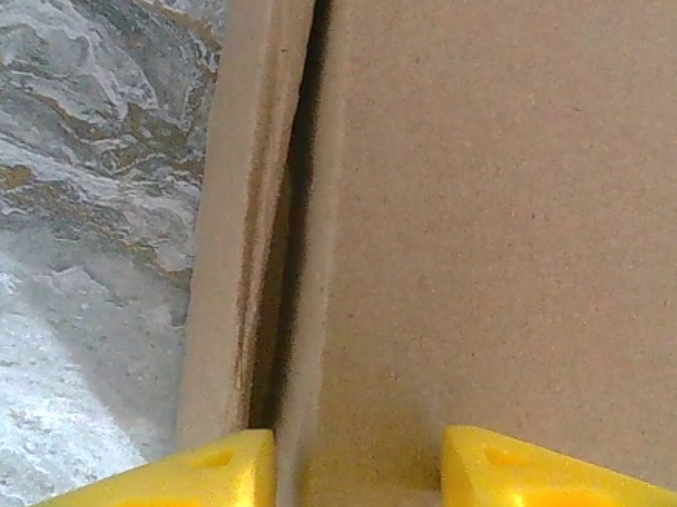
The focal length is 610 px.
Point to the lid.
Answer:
(571, 171)

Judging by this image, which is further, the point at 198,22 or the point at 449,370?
the point at 198,22

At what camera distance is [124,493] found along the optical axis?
0.235ft

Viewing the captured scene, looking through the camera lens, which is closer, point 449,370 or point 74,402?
point 449,370

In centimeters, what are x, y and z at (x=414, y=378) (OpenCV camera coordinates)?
(1.3, 2.1, 10.4)

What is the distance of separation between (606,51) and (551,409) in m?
0.072

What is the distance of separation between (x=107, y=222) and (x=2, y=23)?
47 mm

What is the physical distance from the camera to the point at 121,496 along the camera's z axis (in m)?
0.071

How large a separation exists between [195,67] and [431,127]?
6.4 cm

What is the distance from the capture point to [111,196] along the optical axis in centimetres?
14.2

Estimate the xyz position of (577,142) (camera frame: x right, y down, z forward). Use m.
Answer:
(0.047, -0.022, 0.117)

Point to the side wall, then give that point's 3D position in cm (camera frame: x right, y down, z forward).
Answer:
(250, 171), at (-1.6, -1.5, 11.0)

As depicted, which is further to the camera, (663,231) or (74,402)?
(74,402)

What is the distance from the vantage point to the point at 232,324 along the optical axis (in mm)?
114

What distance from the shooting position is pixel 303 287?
10.5cm

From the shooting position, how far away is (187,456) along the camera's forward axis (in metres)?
0.081

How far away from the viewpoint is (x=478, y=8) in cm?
10.9

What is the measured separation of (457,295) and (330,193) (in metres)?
0.029

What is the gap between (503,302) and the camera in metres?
0.111
